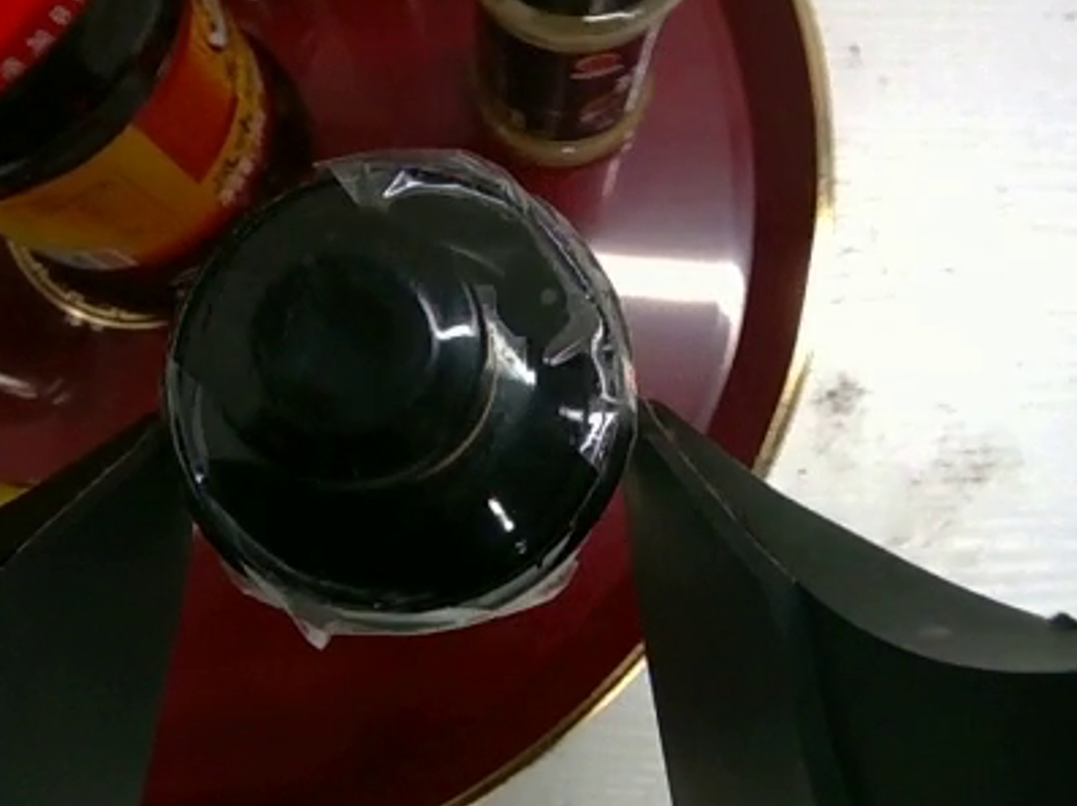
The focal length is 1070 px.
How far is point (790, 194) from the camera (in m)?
0.223
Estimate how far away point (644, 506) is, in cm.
12.9
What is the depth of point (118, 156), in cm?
14.4
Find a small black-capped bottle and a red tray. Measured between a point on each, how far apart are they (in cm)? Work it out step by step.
Small black-capped bottle: pixel (400, 397), depth ~ 11.3 cm
Red tray: pixel (305, 758), depth ~ 22.2 cm
Difference in the image plane ~ 9.0 cm
Depth difference = 22.2 - 11.3 = 10.9 cm
Straight-line distance = sqrt(difference in the image plane**2 + depth difference**2) = sqrt(9.0**2 + 10.9**2) = 14.1 cm
